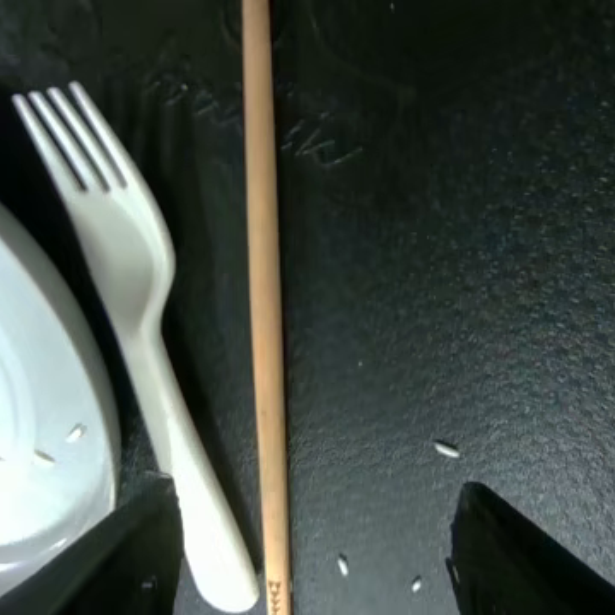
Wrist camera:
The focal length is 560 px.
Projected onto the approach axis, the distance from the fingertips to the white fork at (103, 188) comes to six centimetres.
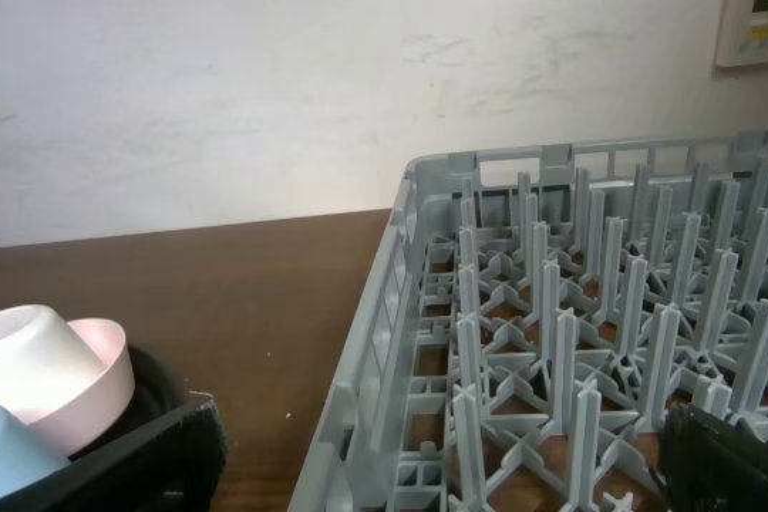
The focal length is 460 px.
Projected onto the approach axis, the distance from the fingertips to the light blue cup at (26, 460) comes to nine centimetres.
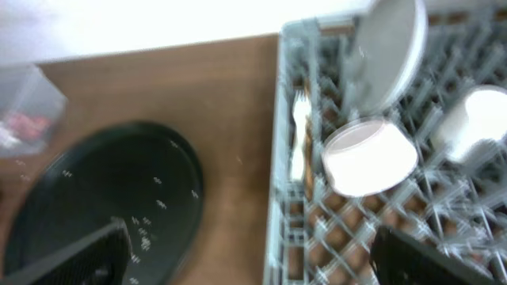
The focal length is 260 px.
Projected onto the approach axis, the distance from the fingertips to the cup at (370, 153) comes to twenty centimetres.
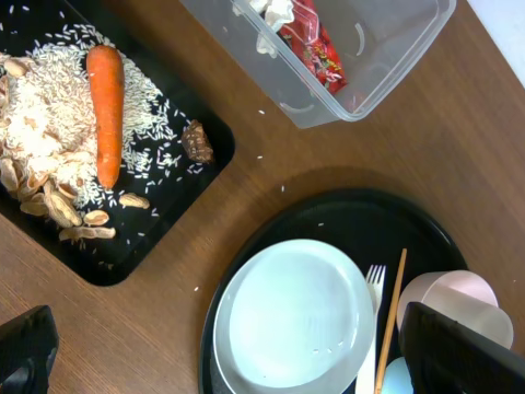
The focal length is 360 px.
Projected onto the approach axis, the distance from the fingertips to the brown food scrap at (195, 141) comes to twenty-six centimetres.
